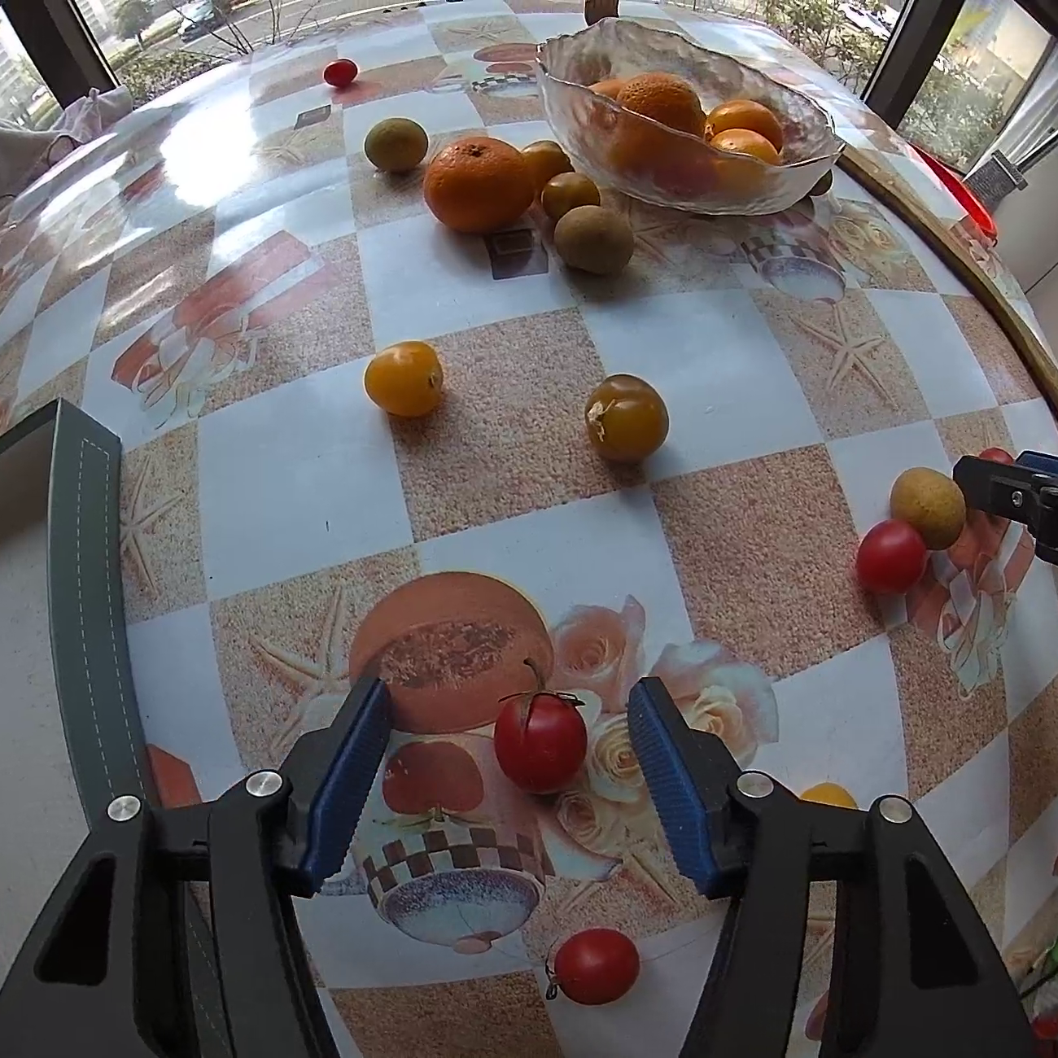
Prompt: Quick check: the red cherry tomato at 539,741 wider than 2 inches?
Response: no

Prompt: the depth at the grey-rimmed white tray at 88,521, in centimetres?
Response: The camera is 11.6 centimetres from the grey-rimmed white tray at 88,521.

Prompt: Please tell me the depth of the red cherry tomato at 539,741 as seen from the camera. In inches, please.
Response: Estimated at 4.2 inches.

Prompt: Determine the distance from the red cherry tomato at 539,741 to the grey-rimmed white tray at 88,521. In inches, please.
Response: That's roughly 5.8 inches.

